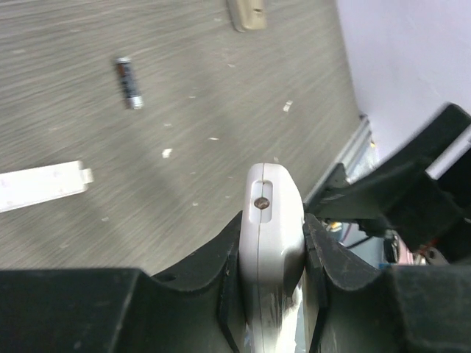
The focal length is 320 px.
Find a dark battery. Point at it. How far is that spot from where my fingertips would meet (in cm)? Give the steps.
Where the fingertips would meet: at (272, 216), depth ≈ 14.9 cm
Dark battery: at (124, 69), depth ≈ 26.7 cm
Ahead = object depth - fingertip depth = 26.7 - 14.9 = 11.8 cm
Right of the fingertips ≈ -12.8 cm
Down from the fingertips ≈ -10.9 cm
Straight-line distance = √(ahead² + right² + down²) = √(11.8² + (-12.8)² + (-10.9)²) = 20.5 cm
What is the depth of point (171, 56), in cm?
31.0
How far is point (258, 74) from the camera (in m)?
0.427
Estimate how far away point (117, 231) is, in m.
0.266
